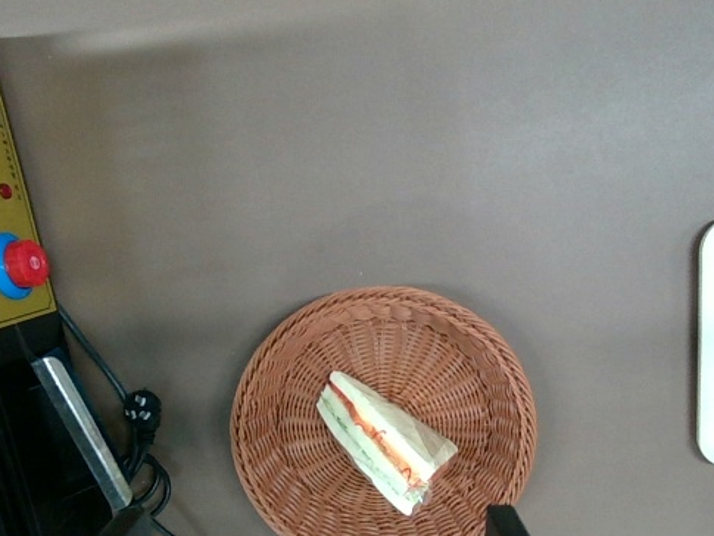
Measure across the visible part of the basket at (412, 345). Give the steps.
Real span: about 29.0 cm
Edge pixels: (231, 429), (535, 429)
Span in the image = 535 - 231 = 304 px
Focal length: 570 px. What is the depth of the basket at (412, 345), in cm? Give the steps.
Depth = focal length * real span / span in the image = 570 * 29.0 / 304 = 54.4 cm
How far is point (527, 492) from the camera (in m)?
0.619
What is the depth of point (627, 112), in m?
0.539
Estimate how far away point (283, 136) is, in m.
0.539
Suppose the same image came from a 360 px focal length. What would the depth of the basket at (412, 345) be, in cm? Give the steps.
Depth = focal length * real span / span in the image = 360 * 29.0 / 304 = 34.3 cm
